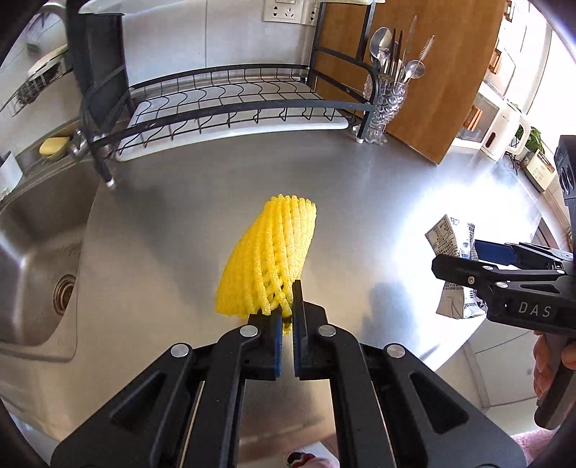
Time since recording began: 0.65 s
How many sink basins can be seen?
One.
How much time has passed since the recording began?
0.65 s
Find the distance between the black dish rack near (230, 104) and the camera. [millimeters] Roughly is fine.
Around 219 mm
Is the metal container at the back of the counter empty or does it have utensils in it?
It is filled with utensils standing upright, including spoons.
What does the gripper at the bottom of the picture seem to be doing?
It seems to be holding a piece of yellow cloth above the counter, perhaps to wipe it.
